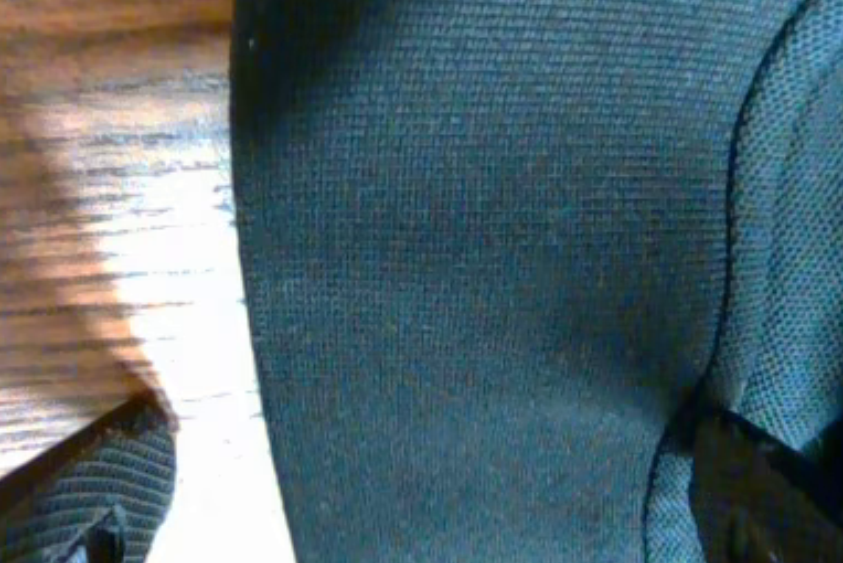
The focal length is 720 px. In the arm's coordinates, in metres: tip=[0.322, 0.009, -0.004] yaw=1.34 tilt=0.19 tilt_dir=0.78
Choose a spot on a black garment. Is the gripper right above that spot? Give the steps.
Black garment: at (687, 38)
Where the gripper would land: (423, 429)
Gap right in the image ~ 0.028 m
Gap up in the image ~ 0.053 m
Image right, in the arm's axes = (cos(yaw), sin(yaw)) = (cos(1.34), sin(1.34)) = (0.229, 0.973)
Image up, in the arm's axes = (-sin(yaw), cos(yaw)) = (-0.973, 0.229)
Move = gap right * image right + gap up * image up = 0.028 * (0.229, 0.973) + 0.053 * (-0.973, 0.229) = (-0.045, 0.039) m
Goal = tip + move = (0.322, 0.009) + (-0.045, 0.039) = (0.277, 0.048) m
Distance to move = sqrt((-0.045)**2 + 0.039**2) = 0.060 m
Lined up (within 0.02 m)? 0.060 >= 0.02, so no
